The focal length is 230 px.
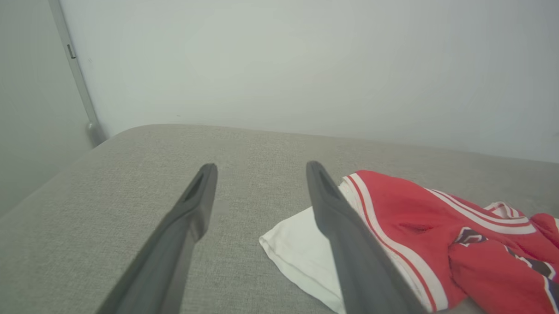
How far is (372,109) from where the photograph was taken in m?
0.611

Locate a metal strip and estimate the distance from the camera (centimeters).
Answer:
(76, 77), 58.0 centimeters

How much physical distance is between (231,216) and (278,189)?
0.236 feet

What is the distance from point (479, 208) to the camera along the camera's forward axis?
10.04 inches

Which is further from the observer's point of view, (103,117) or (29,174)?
(103,117)

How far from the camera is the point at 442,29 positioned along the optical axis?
0.508m

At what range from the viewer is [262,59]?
1.835 feet

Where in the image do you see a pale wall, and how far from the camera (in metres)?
(300,63), 0.560 metres

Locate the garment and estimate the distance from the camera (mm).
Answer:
(406, 215), 253 mm

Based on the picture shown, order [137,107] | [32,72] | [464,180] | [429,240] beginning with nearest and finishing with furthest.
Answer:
[429,240], [464,180], [32,72], [137,107]

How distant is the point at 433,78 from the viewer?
22.18 inches

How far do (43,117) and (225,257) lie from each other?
2.037 feet

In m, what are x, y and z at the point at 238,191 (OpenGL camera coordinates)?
(-0.053, -0.044, -0.289)

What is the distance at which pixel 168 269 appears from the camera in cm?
6.0

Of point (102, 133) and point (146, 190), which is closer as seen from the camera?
point (146, 190)

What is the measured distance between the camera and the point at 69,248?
0.681 ft

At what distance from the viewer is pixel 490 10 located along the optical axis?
0.483 m

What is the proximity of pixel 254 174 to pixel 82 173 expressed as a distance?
249 mm

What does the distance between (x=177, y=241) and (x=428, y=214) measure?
264 millimetres

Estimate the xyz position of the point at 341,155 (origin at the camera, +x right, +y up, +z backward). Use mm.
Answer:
(105, 3, -388)
